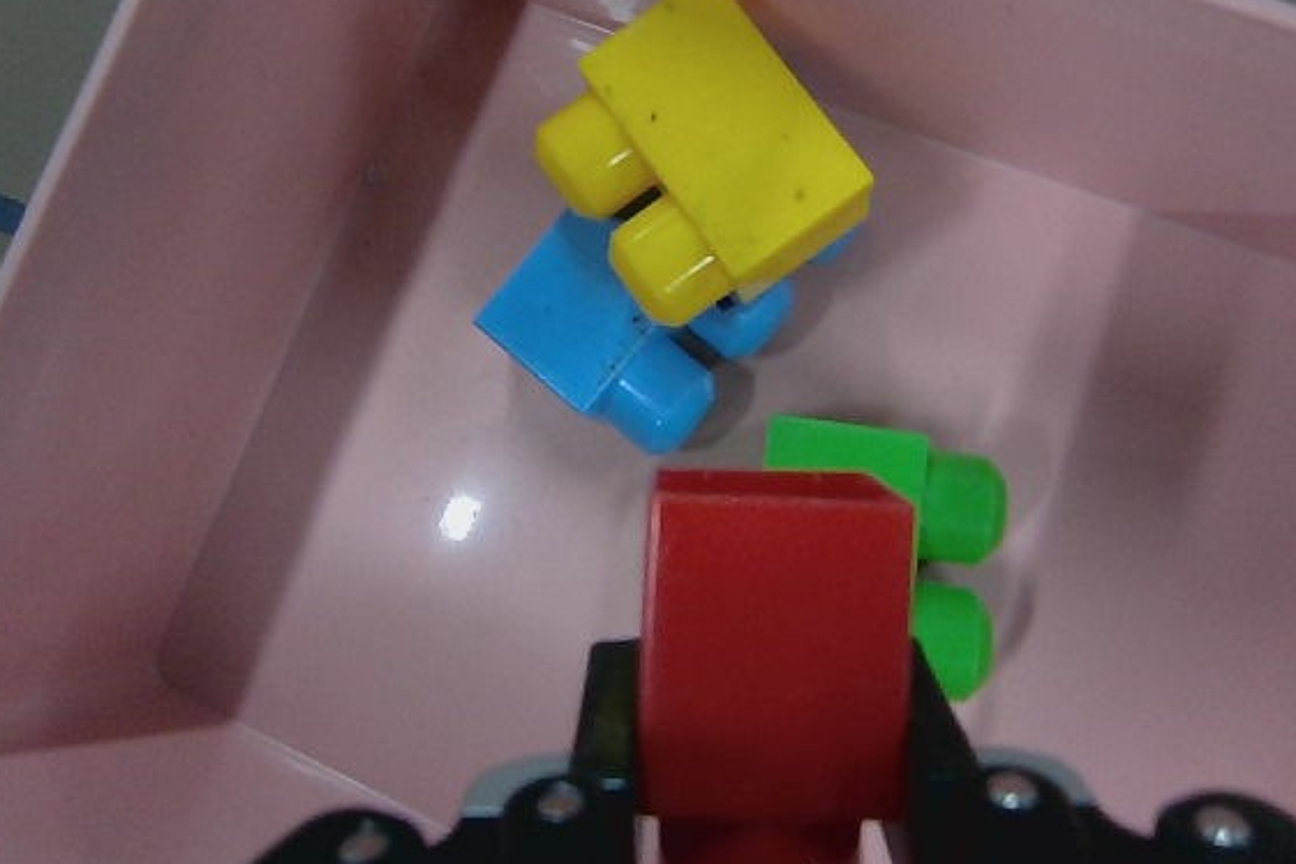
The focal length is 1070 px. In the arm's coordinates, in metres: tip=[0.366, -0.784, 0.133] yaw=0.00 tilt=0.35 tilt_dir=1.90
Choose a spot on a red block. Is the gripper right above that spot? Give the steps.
Red block: at (775, 654)
Where the gripper would land: (753, 705)
Offset right in the picture ≈ 0.005 m
Offset up in the picture ≈ 0.010 m
Picture right, in the arm's axes = (cos(yaw), sin(yaw)) = (cos(0.00), sin(0.00)) = (1.000, 0.000)
Picture up, in the arm's axes = (-sin(yaw), cos(yaw)) = (0.000, 1.000)
Move = offset right × picture right + offset up × picture up = 0.005 × (1.000, 0.000) + 0.010 × (0.000, 1.000) = (0.005, 0.010) m
Target = tip + move = (0.366, -0.784) + (0.005, 0.010) = (0.371, -0.774) m
Distance to move = √(0.005² + 0.010²) = 0.011 m
Lined up (within 0.02 m)? 0.011 < 0.02, so yes
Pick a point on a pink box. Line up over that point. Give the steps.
Pink box: at (282, 560)
Where the gripper would land: (753, 705)
Offset right in the picture ≈ -0.136 m
Offset up in the picture ≈ 0.024 m
Picture right, in the arm's axes = (cos(yaw), sin(yaw)) = (cos(0.00), sin(0.00)) = (1.000, 0.000)
Picture up, in the arm's axes = (-sin(yaw), cos(yaw)) = (0.000, 1.000)
Move = offset right × picture right + offset up × picture up = -0.136 × (1.000, 0.000) + 0.024 × (0.000, 1.000) = (-0.136, 0.024) m
Target = tip + move = (0.366, -0.784) + (-0.136, 0.024) = (0.230, -0.760) m
Distance to move = √((-0.136)² + 0.024²) = 0.138 m
Lined up to begin with (within 0.02 m)? 0.138 ≥ 0.02, so no
